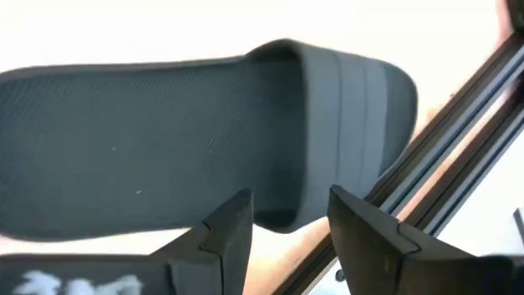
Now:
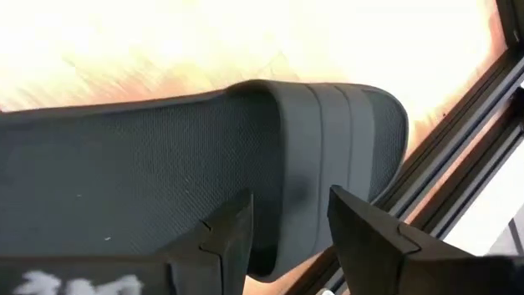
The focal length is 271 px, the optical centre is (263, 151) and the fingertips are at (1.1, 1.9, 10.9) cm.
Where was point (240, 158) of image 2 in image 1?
[263, 123]
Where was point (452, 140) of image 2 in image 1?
[459, 119]
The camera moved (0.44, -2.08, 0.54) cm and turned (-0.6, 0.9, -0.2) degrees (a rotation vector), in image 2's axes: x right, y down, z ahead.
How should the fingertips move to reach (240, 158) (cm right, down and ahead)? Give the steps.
Match in image 1: (263, 123)
Lens distortion: small
Without the rotation = (263, 123) rotated by (0.6, -0.9, 0.2) degrees = (259, 120)
Parallax in y = 120 − 158 = -38 px
Pixels from centre = 120 − 151 = -31 px
Depth = (focal length × move down − pixels from centre × move ahead) ÷ parallax = (271 × (-2.08) − (-31) × 0.54) ÷ (-38) = (-563.68 − (-16.74)) ÷ (-38) = -546.94 ÷ (-38) = 14.4 cm
Right of the camera = (x − centre x) × depth ÷ focal length = (240 − 263) × 14.4 ÷ 271 = -1.2 cm
Down from the camera = (y − centre y) × depth ÷ focal length = (158 − 151) × 14.4 ÷ 271 = 0.4 cm
Offset = (right, down, depth) − fingertips = (-1.2, 0.4, 14.4) − (1.1, 1.9, 10.9) = (-2.3, -1.5, 3.5) cm
Between the fingers? no
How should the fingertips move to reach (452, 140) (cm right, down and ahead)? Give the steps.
Match in image 1: (459, 119)
Lens distortion: small
Without the rotation = (459, 119) rotated by (0.6, -0.9, 0.2) degrees = (453, 117)
Parallax in y = 117 − 140 = -23 px
Pixels from centre = 117 − 151 = -34 px
Depth = (focal length × move down − pixels from centre × move ahead) ÷ parallax = (271 × (-2.08) − (-34) × 0.54) ÷ (-23) = (-563.68 − (-18.36)) ÷ (-23) = -545.32 ÷ (-23) = 23.7 cm
Right of the camera ≈ 16.7 cm
Down from the camera ≈ -1.0 cm
Offset = (right, down, depth) − fingertips = (16.7, -1.0, 23.7) − (1.1, 1.9, 10.9) = (15.6, -2.9, 12.8) cm
Between the fingers? no
